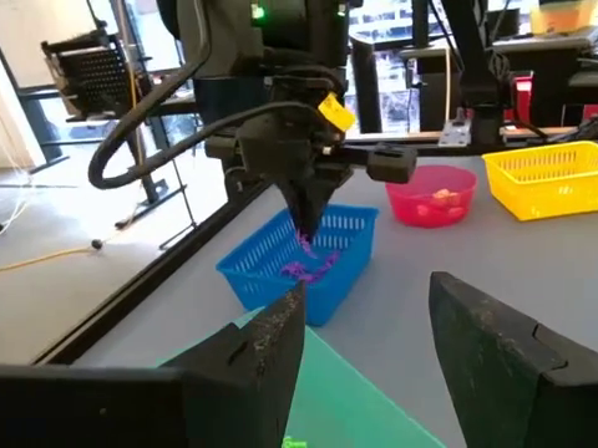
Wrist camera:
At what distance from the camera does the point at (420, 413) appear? Looks like 26.8 cm.
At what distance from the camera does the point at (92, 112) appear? Looks like 244.2 cm.
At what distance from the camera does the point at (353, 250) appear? Looks like 38.5 cm.
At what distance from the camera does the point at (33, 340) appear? Looks like 178.1 cm.
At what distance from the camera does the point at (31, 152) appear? Looks like 405.0 cm.
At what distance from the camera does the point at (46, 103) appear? Looks like 387.1 cm.
